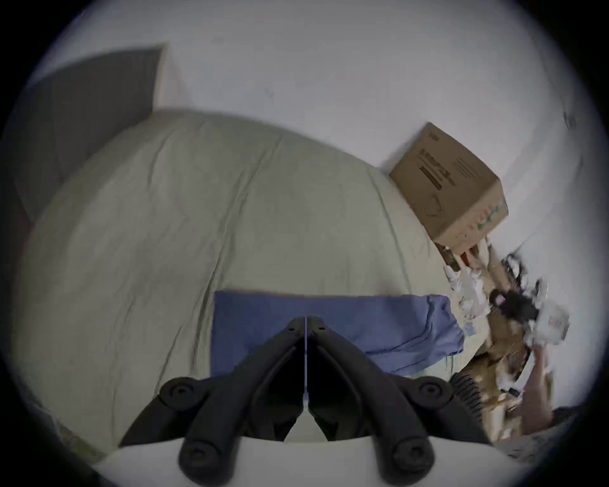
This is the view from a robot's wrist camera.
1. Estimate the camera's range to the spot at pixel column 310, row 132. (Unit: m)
0.776m.
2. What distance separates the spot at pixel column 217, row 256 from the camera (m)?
0.239m.
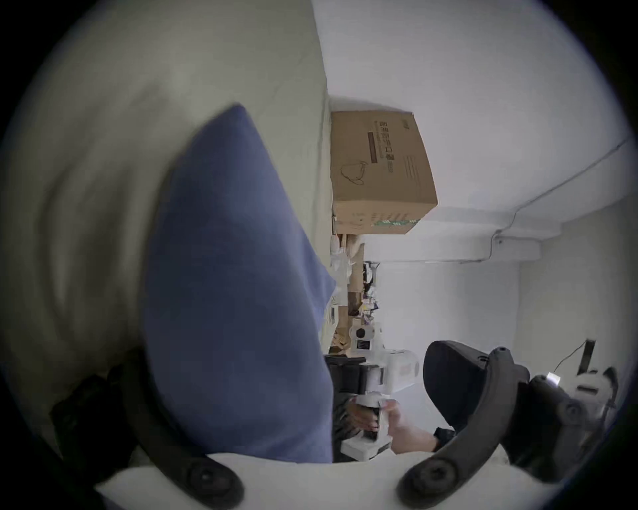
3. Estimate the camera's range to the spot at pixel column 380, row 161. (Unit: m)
0.769m.
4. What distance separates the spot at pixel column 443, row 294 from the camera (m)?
2.679m.
